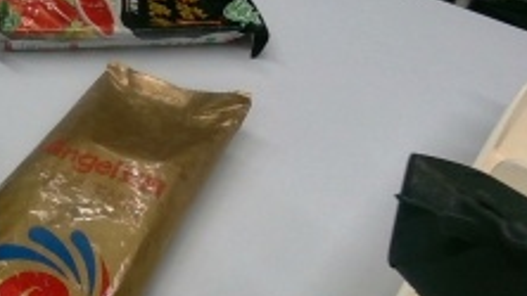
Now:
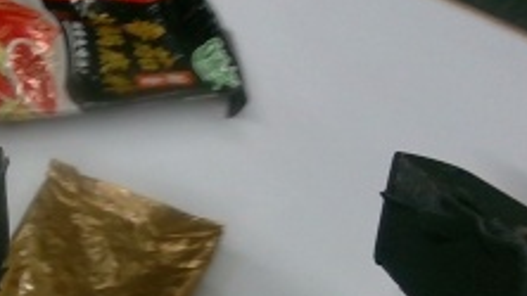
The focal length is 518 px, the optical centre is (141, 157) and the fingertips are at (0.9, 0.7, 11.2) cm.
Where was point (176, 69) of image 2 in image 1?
[209, 19]
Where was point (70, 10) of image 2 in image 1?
out of view
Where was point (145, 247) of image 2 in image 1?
[185, 116]
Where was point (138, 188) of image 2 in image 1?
[178, 83]
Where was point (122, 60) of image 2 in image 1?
[165, 9]
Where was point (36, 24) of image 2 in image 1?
out of view
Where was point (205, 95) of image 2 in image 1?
[233, 33]
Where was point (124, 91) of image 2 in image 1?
[168, 25]
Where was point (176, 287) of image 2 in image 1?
[213, 134]
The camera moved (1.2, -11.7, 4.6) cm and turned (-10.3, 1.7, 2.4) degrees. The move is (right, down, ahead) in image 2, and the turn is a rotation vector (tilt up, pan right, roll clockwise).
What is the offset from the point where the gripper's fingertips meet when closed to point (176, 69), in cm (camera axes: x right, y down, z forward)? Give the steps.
Match in image 1: (209, 19)
Lens distortion: small
Without the rotation = (209, 19) rotated by (10.3, -1.7, -2.4) degrees = (189, -89)
Disparity in y = -89 - 69 = -158 px
Pixels from centre = -89 - 157 = -246 px
Depth = (focal length * move down - pixels from centre * move ahead) / disparity = (518 * (-11.7) - (-246) * 4.6) / (-158) = (-6060.6 - (-1131.6)) / (-158) = -4929 / (-158) = 31.2 cm
Right of the camera = (x - centre x) * depth / focal length = (176 - 141) * 31.2 / 518 = 2.1 cm
Down from the camera = (y - centre y) * depth / focal length = (69 - 157) * 31.2 / 518 = -5.3 cm
Offset = (right, down, depth) - fingertips = (2.1, -5.3, 31.2) - (0.9, 0.7, 11.2) = (1.2, -6.0, 20.0) cm
Would closing now pinch that exact spot? no
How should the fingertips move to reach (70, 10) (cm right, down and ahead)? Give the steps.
Match in image 1: out of view, so can't triangulate
Depth ~ 32.2 cm
Right of the camera = (x - centre x) * depth / focal length = (70 - 141) * 32.2 / 518 = -4.4 cm
Down from the camera = (y - centre y) * depth / focal length = (10 - 157) * 32.2 / 518 = -9.1 cm
Offset = (right, down, depth) - fingertips = (-4.4, -9.1, 32.2) - (0.9, 0.7, 11.2) = (-5.3, -9.8, 21.0) cm
Would closing now pinch that exact spot? no
